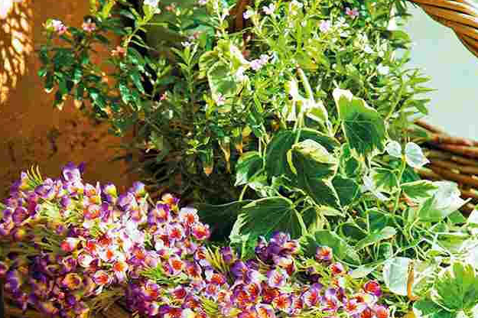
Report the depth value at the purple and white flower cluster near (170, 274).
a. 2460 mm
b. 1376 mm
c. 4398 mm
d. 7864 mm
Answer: b
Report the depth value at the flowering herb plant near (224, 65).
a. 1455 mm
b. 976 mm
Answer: a
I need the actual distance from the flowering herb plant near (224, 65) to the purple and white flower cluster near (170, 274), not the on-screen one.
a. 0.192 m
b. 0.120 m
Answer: a
